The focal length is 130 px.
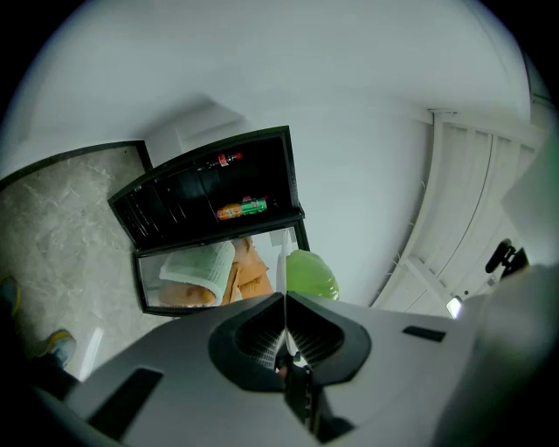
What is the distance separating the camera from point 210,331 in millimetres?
46

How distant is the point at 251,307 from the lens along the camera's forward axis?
2.91 inches

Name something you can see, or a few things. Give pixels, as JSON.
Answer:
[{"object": "cabbage", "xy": [310, 274]}, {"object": "plate", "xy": [282, 267]}]

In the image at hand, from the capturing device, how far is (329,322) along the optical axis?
0.188ft
